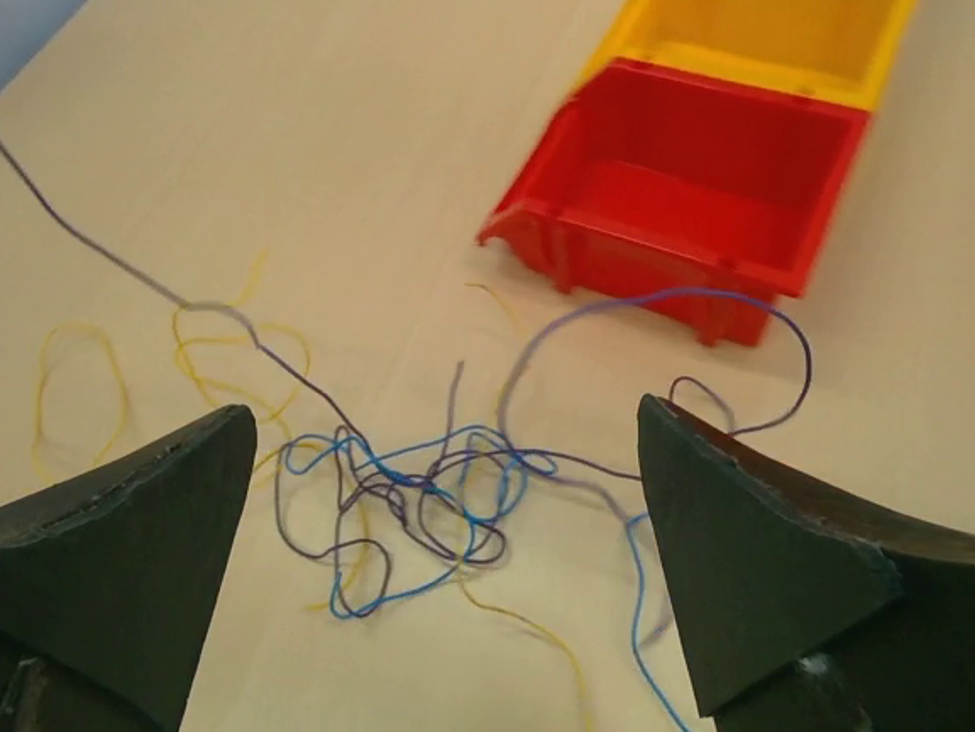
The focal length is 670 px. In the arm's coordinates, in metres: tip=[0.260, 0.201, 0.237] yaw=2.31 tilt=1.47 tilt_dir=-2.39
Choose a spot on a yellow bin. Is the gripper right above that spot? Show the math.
Yellow bin: pixel (752, 12)
Spot straight below the gripper: (545, 611)
Offset right in the picture: about 0.172 m
Offset up in the picture: about 0.351 m
Picture right, in the arm's axes = (cos(yaw), sin(yaw)) = (cos(2.31), sin(2.31)) = (-0.674, 0.739)
Picture up, in the arm's axes = (-sin(yaw), cos(yaw)) = (-0.739, -0.674)
Move = offset right * picture right + offset up * picture up = 0.172 * (-0.674, 0.739) + 0.351 * (-0.739, -0.674) = (-0.375, -0.109) m
New position = tip + move = (0.260, 0.201) + (-0.375, -0.109) = (-0.115, 0.092) m
Length of the move = sqrt((-0.375)^2 + (-0.109)^2) = 0.391 m
Lined up (within 0.02 m)? 0.391 >= 0.02, so no
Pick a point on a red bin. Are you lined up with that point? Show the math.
Red bin: pixel (669, 177)
Spot straight below the gripper: (545, 611)
Offset right in the picture: about 0.102 m
Offset up in the picture: about 0.254 m
Picture right, in the arm's axes = (cos(yaw), sin(yaw)) = (cos(2.31), sin(2.31)) = (-0.674, 0.739)
Picture up, in the arm's axes = (-sin(yaw), cos(yaw)) = (-0.739, -0.674)
Move = offset right * picture right + offset up * picture up = 0.102 * (-0.674, 0.739) + 0.254 * (-0.739, -0.674) = (-0.256, -0.096) m
New position = tip + move = (0.260, 0.201) + (-0.256, -0.096) = (0.004, 0.105) m
Length of the move = sqrt((-0.256)^2 + (-0.096)^2) = 0.273 m
Lined up (within 0.02 m)? 0.273 >= 0.02, so no
